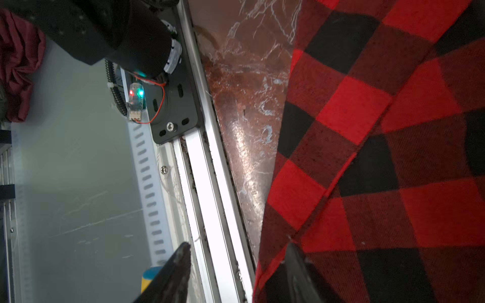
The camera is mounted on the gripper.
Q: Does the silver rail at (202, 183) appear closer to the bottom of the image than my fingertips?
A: No.
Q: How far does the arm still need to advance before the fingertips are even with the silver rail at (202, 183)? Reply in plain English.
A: The approach-axis offset between the TCP and the silver rail at (202, 183) is 9.4 centimeters.
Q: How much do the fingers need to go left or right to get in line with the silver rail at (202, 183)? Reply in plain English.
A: To line the gripper up with the silver rail at (202, 183), it needs to move 3.6 centimeters to the left.
